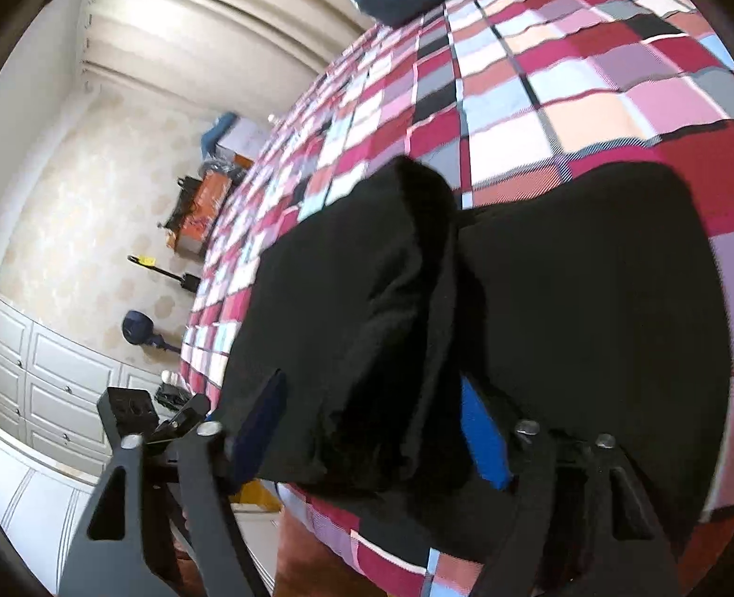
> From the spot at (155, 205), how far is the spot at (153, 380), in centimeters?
133.3 centimeters.
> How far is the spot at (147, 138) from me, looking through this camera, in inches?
60.1 inches.
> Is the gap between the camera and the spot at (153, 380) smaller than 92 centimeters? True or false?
False.
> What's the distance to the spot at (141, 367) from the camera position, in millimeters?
1679 millimeters.
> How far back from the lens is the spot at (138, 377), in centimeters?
164.0 centimeters.
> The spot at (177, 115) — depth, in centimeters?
162.7 centimeters.
